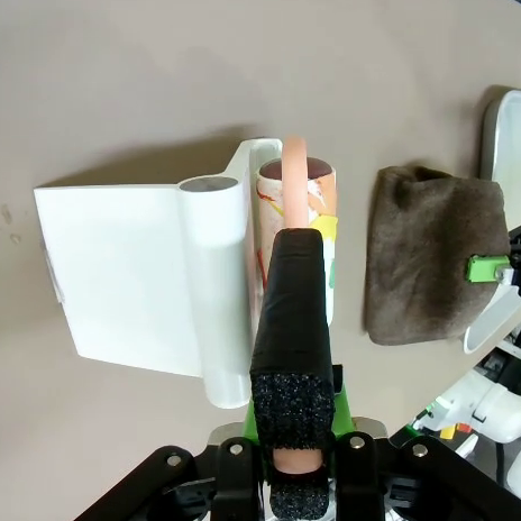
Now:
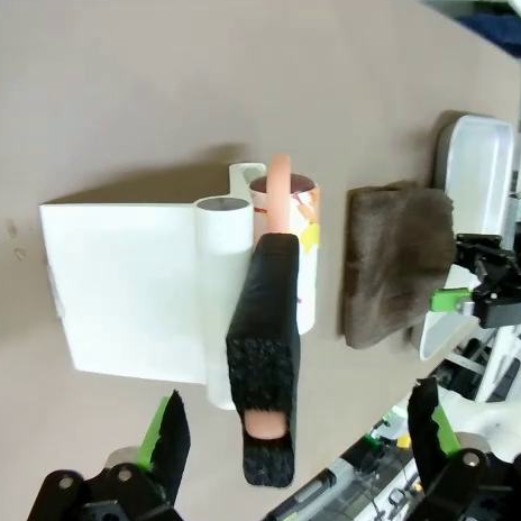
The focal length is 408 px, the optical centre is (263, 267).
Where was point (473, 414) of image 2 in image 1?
[517, 411]
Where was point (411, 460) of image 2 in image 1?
hidden
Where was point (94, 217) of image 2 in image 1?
[85, 200]
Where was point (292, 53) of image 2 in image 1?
[312, 20]
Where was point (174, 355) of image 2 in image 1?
[172, 346]
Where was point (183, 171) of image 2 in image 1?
[190, 149]
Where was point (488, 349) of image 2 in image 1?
out of view
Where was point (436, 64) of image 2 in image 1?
[479, 34]
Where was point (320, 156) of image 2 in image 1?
[349, 131]
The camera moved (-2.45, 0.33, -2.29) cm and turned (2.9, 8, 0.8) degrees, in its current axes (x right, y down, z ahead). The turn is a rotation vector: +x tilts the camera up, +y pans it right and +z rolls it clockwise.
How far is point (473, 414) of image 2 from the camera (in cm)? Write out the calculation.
Same point in image 1: (517, 411)
Lens distortion: too large to triangulate
Estimated depth: about 77.7 cm
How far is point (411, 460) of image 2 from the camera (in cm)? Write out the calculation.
Same point in image 1: hidden, so can't triangulate
Estimated depth: about 109.5 cm
